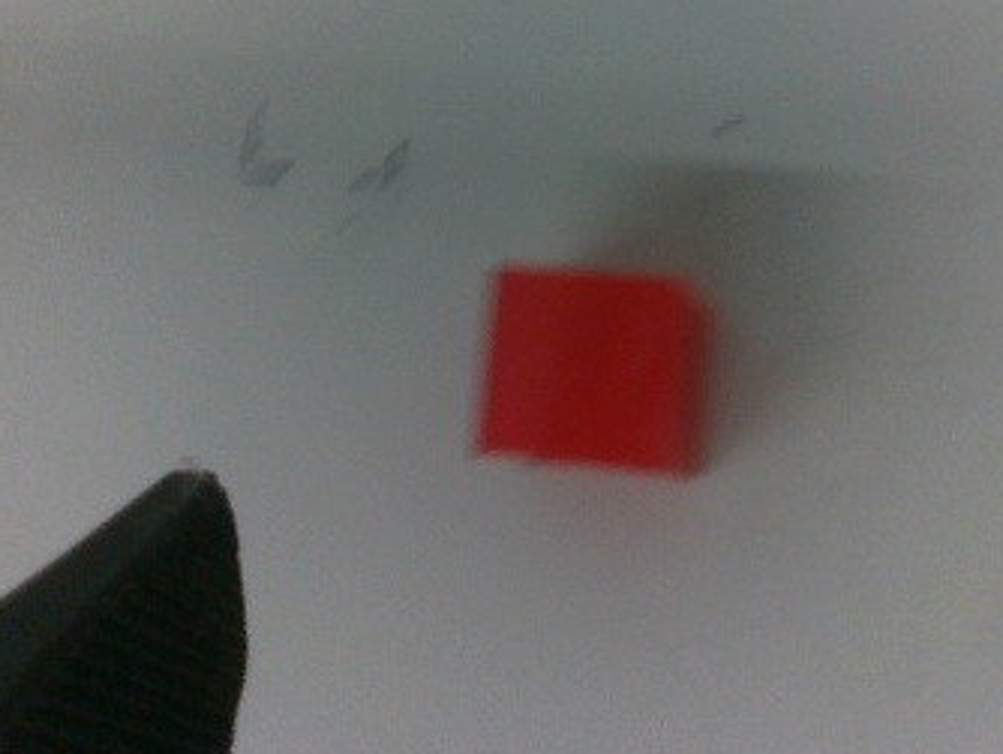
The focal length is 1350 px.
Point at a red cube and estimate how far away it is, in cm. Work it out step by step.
Pixel: (590, 370)
Opposite edges: (588, 466), (605, 272)
Apparent size = sqrt((605 - 588)^2 + (466 - 272)^2) = 195 px
Real size ≈ 4.8 cm
Distance = focal length * real size / apparent size = 1350 * 4.8 / 195 = 33.2 cm
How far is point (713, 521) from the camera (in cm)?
37.1
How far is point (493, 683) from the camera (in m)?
0.374
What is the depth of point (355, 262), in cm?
41.4
